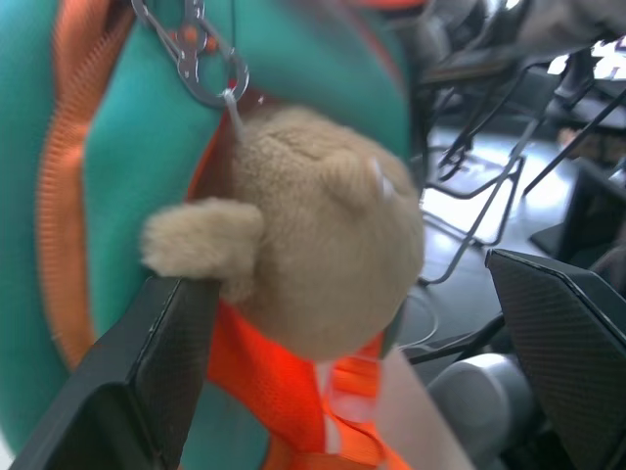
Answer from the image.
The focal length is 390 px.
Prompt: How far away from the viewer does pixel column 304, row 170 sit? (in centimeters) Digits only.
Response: 10

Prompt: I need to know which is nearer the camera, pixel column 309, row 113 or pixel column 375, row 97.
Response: pixel column 309, row 113

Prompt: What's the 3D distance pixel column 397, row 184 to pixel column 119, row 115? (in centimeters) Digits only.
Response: 7

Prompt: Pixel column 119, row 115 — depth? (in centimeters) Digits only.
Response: 8

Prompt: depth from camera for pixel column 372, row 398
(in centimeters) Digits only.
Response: 24

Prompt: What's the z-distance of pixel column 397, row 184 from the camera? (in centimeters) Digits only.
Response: 10

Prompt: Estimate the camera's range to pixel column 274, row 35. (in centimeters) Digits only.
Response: 10

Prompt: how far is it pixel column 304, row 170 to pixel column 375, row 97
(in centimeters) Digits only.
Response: 5

